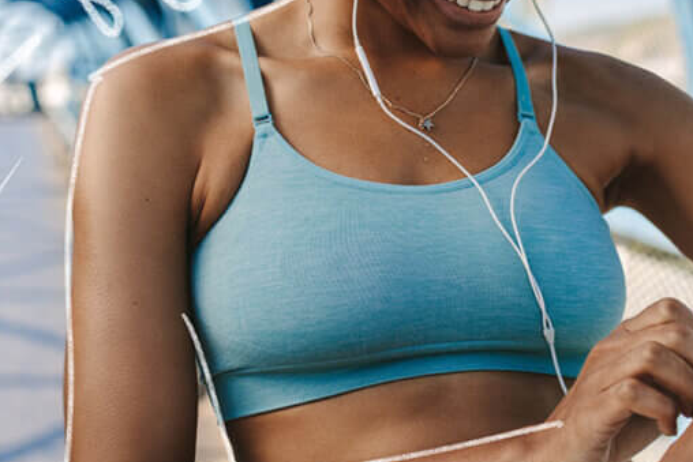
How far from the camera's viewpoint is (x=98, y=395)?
603mm

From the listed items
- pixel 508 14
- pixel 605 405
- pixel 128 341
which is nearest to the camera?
pixel 605 405

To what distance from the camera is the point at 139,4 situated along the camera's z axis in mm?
3150

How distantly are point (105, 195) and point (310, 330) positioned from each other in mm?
182

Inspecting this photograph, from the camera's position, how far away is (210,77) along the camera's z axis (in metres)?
0.75

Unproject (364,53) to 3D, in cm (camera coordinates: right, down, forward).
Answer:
(2, -16, 82)

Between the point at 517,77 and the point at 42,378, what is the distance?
6.32 ft

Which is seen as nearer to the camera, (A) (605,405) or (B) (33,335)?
(A) (605,405)

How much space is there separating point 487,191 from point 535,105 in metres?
0.14

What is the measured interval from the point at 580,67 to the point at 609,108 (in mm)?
52

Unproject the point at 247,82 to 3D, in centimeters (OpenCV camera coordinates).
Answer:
(-8, -13, 76)

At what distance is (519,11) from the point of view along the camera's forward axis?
64.0 inches

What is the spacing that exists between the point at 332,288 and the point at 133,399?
0.17m

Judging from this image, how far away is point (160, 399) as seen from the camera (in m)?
0.61

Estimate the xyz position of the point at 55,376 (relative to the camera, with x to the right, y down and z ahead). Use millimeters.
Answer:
(-789, 395, 2412)

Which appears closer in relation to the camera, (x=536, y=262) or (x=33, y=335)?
(x=536, y=262)

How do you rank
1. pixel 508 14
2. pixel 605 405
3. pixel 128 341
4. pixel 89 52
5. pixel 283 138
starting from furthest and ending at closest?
pixel 89 52
pixel 508 14
pixel 283 138
pixel 128 341
pixel 605 405

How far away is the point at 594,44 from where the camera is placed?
53.8 inches

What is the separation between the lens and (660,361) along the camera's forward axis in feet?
1.68

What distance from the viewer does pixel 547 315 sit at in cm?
72

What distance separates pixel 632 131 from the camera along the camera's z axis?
86cm

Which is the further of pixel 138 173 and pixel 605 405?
pixel 138 173

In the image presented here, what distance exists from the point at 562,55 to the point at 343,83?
24cm
